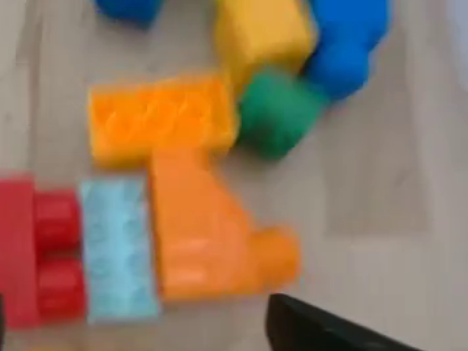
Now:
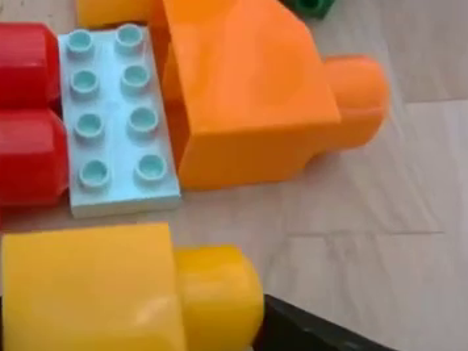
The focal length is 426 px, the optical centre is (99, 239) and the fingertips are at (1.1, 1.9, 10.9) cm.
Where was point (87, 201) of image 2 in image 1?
[99, 317]
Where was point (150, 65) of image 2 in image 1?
[145, 213]
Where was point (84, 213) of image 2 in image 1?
[97, 320]
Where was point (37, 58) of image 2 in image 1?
[65, 218]
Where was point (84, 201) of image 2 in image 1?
[97, 316]
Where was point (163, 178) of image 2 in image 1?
[148, 303]
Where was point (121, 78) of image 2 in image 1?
[123, 225]
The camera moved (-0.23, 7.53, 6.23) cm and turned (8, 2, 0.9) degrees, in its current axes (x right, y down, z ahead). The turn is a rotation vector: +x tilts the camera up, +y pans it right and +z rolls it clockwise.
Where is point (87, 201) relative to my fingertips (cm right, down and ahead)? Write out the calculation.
In image 1: (99, 317)
Lens distortion: small
With the camera's turn undone = (99, 317) rotated by (-8, -2, -0.9) degrees = (86, 381)
Parallax in y = 381 - 201 = 180 px
Pixels from centre = 381 - 239 = 142 px
Depth = (focal length * move down - pixels from centre * move ahead) / parallax = (426 * 7.53 - 142 * 6.23) / 180 = (3207.78 - 884.66) / 180 = 2323.12 / 180 = 12.9 cm
Right of the camera = (x - centre x) * depth / focal length = (87 - 99) * 12.9 / 426 = -0.4 cm
Down from the camera = (y - centre y) * depth / focal length = (201 - 239) * 12.9 / 426 = -1.2 cm
From the fingertips = (right, down, depth) - fingertips = (-0.4, -1.2, 12.9) - (1.1, 1.9, 10.9) = (-1.5, -3.1, 2.0) cm
Between the fingers? no
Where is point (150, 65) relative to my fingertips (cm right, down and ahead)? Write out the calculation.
In image 1: (145, 213)
Lens distortion: small
With the camera's turn undone = (145, 213) rotated by (-8, -2, -0.9) degrees = (130, 272)
Parallax in y = 272 - 65 = 207 px
Pixels from centre = 272 - 239 = 33 px
Depth = (focal length * move down - pixels from centre * move ahead) / parallax = (426 * 7.53 - 33 * 6.23) / 207 = (3207.78 - 205.59) / 207 = 3002.19 / 207 = 14.5 cm
Right of the camera = (x - centre x) * depth / focal length = (150 - 99) * 14.5 / 426 = 1.7 cm
Down from the camera = (y - centre y) * depth / focal length = (65 - 239) * 14.5 / 426 = -5.9 cm
From the fingertips = (right, down, depth) - fingertips = (1.7, -5.9, 14.5) - (1.1, 1.9, 10.9) = (0.6, -7.8, 3.6) cm
Between the fingers? no
